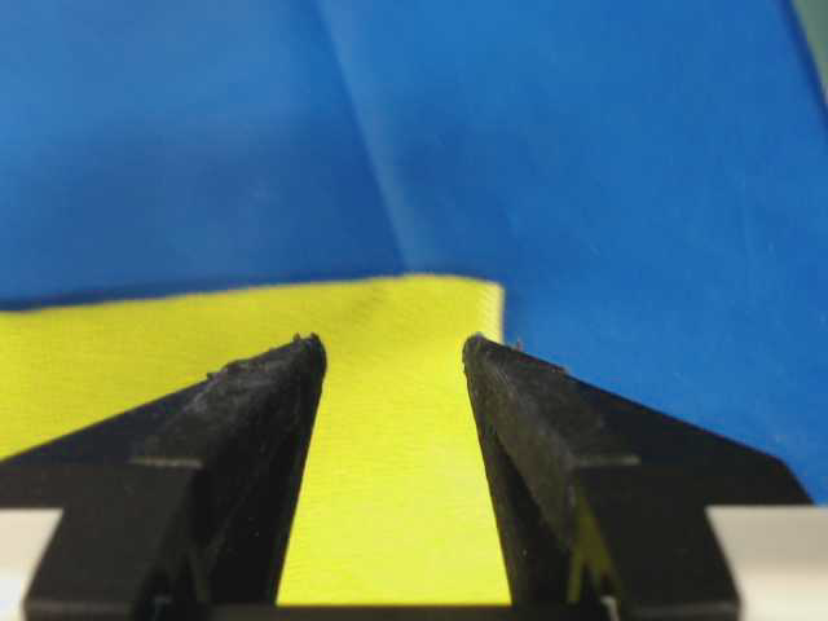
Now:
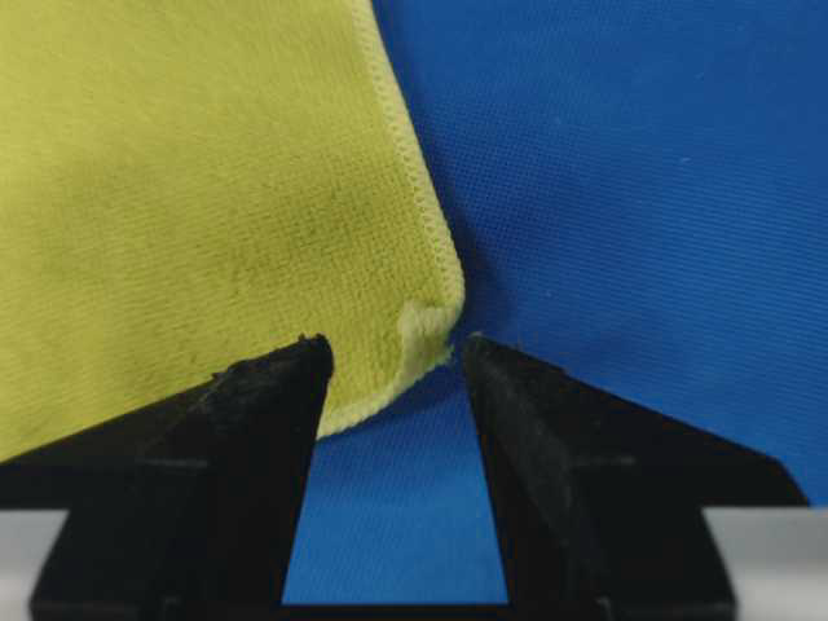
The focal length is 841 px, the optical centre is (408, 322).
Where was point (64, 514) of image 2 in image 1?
on the gripper
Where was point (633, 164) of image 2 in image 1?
hidden
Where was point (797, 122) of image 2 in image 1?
hidden
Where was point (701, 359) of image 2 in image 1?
out of view
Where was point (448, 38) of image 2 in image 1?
hidden
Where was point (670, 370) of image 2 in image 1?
out of view
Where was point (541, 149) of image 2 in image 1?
hidden
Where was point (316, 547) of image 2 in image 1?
out of view
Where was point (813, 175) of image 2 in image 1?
hidden
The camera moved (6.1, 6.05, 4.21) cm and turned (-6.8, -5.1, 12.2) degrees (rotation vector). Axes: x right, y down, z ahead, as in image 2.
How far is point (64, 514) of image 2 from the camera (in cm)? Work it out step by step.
Match in image 1: it moves with the camera, so can't triangulate
Depth ~ 7.8 cm
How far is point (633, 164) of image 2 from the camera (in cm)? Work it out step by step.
Match in image 1: hidden, so can't triangulate
Depth ~ 23.8 cm
